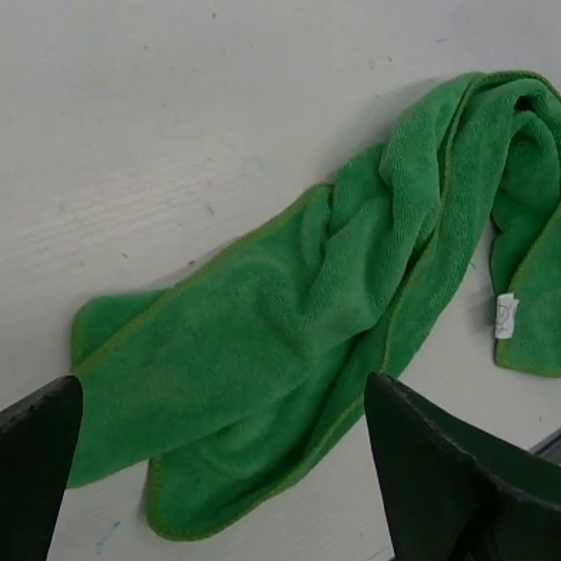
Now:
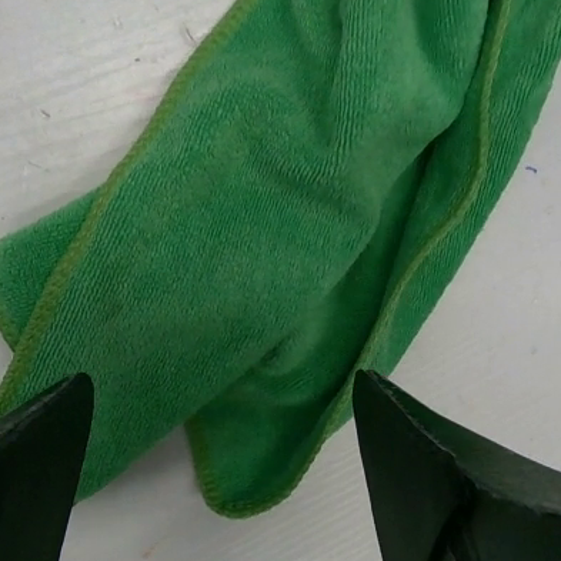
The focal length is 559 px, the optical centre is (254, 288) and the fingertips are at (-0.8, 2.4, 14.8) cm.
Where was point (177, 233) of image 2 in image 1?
[202, 331]
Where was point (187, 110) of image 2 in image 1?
[230, 266]
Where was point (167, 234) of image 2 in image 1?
[196, 329]
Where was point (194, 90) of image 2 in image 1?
[236, 258]
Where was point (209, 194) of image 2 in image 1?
[226, 316]
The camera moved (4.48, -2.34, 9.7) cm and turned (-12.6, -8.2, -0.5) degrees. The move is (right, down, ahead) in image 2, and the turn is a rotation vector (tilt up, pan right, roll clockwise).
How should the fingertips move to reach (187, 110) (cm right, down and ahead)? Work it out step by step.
Match in image 1: (230, 266)
Lens distortion: small
Corrected for the turn = (230, 266) rotated by (12.6, 8.2, 0.5) degrees = (312, 139)
Shift in x = 312 - 187 = 125 px
Pixels from centre = 312 - 254 = 58 px
Depth = (focal length · move right - pixels from centre · move ahead) / shift = (559 · 4.48 - 58 · 9.7) / 125 = (2504.32 - 562.6) / 125 = 1941.72 / 125 = 15.5 cm
Right of the camera = (x - centre x) · depth / focal length = (187 - 254) · 15.5 / 559 = -1.9 cm
Down from the camera = (y - centre y) · depth / focal length = (110 - 288) · 15.5 / 559 = -4.9 cm
From the fingertips = (right, down, depth) - fingertips = (-1.9, -4.9, 15.5) - (-0.8, 2.4, 14.8) = (-1.1, -7.3, 0.7) cm
Would closing now pinch that exact spot? no
